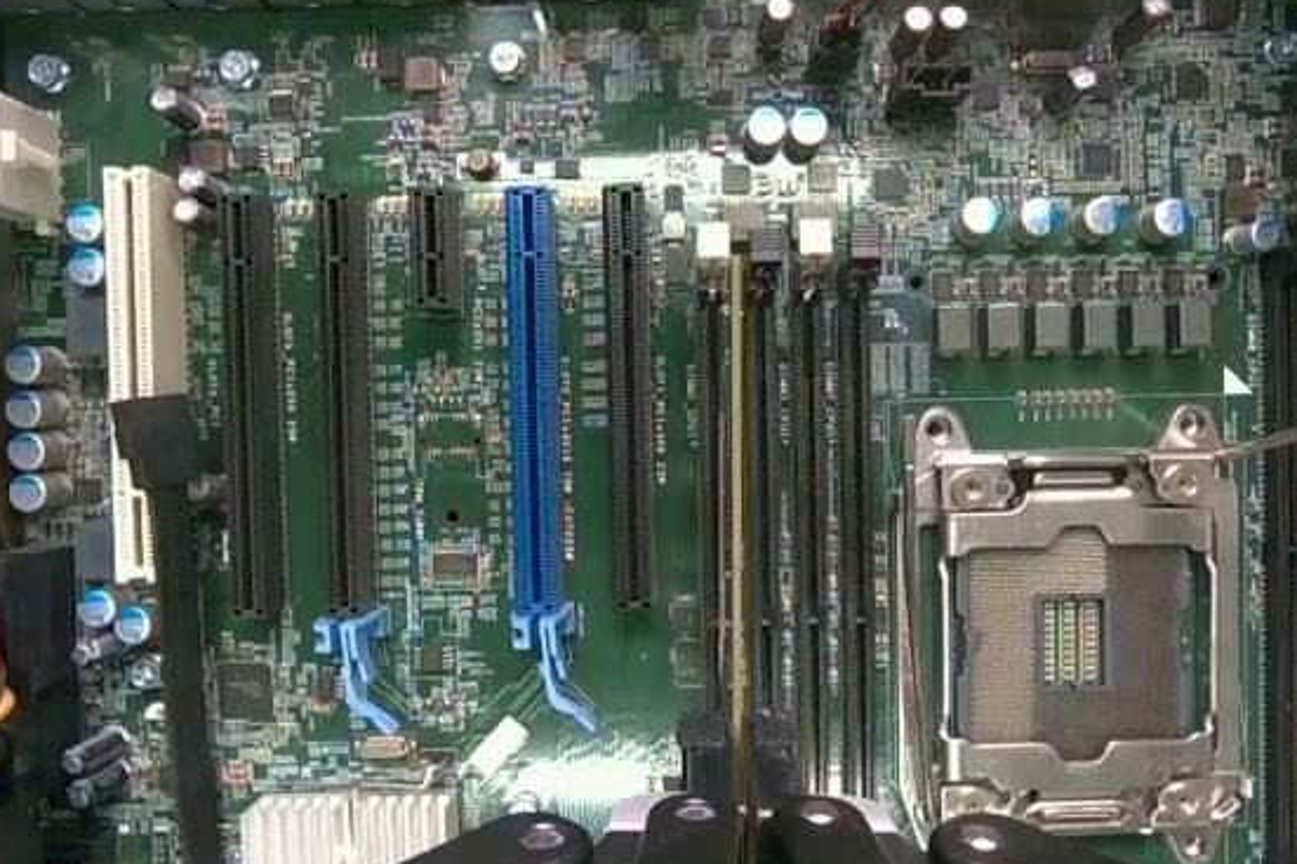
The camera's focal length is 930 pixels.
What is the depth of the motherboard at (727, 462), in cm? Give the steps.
Real span ≈ 27.2 cm
Opposite edges: (15, 501), (1258, 433)
Apparent span = √((1258 - 15)² + (501 - 433)²) = 1245 px
Depth = focal length · real span / apparent span = 930 · 27.2 / 1245 = 20.3 cm
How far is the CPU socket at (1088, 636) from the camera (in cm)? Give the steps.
Real span ≈ 7.0 cm
Opposite edges: (925, 638), (1238, 635)
Apparent span = √((1238 - 925)² + (638 - 635)²) = 313 px
Depth = focal length · real span / apparent span = 930 · 7.0 / 313 = 20.8 cm
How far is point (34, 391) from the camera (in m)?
0.20
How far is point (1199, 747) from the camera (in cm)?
20.1
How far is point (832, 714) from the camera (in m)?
0.20
